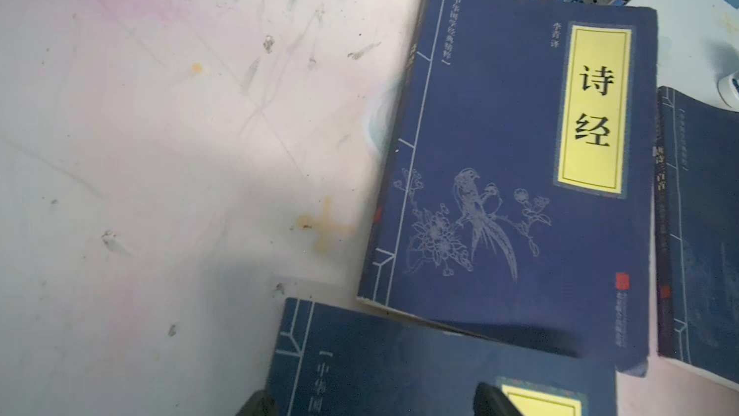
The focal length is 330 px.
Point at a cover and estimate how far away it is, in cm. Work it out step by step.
Pixel: (510, 237)
Edge pixels: (393, 132), (650, 193)
Span in pixels = √((650 - 393)² + (193 - 132)²) = 264 px
Actual span ≈ 12.9 cm
Distance = focal length × actual span / span in pixels = 330 × 12.9 / 264 = 16.1 cm
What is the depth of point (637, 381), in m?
0.18
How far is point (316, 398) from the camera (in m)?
0.12
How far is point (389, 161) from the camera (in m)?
0.15
